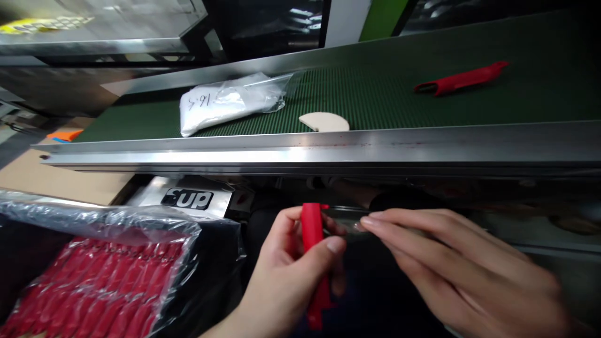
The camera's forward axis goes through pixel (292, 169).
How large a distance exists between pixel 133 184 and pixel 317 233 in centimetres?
75.7

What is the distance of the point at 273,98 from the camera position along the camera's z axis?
11.80 inches

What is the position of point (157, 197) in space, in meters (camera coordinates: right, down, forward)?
(-0.463, 0.128, 0.513)

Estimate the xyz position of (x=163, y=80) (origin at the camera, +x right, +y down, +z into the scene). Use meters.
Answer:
(-0.401, -0.371, 0.465)

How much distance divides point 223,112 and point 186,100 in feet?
0.43

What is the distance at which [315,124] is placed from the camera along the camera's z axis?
0.841 ft

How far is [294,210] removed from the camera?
0.15 metres

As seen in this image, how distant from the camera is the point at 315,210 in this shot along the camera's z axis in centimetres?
13.7

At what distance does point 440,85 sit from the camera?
23.7 centimetres

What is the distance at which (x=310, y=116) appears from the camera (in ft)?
0.87

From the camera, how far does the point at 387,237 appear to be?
0.11 meters

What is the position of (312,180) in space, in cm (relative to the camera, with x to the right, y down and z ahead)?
(9.6, 6.6, 69.2)

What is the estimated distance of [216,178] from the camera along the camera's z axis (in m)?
0.39

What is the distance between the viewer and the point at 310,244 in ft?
0.44
